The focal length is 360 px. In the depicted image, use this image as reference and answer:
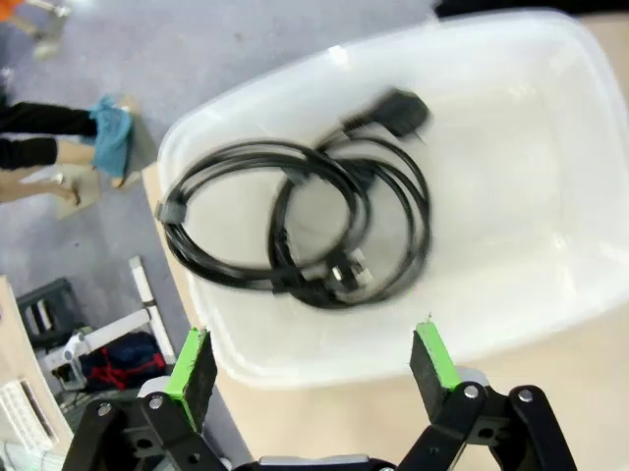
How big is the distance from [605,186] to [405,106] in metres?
0.17

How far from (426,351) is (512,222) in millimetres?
222

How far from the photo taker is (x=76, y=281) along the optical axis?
1.63 m

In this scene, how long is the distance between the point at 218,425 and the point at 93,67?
6.088 feet

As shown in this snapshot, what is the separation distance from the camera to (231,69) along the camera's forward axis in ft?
4.06

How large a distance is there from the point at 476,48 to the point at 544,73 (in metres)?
0.07

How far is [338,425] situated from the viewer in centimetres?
36.9

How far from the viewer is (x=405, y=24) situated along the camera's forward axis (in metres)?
1.05

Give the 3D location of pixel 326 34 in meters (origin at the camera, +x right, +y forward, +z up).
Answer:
(0.046, 1.130, 0.742)

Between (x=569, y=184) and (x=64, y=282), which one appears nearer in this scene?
(x=569, y=184)

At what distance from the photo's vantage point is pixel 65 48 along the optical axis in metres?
1.47

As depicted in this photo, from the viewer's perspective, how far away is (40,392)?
2.545 feet

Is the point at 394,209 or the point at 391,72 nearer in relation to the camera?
the point at 391,72

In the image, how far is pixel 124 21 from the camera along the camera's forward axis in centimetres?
134.6

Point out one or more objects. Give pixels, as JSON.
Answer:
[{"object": "clear plastic tub", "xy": [550, 196]}]

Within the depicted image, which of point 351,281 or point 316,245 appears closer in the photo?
point 351,281

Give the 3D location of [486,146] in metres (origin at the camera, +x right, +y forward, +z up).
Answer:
(0.152, 0.282, 0.084)

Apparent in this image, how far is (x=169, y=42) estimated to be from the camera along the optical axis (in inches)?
51.00
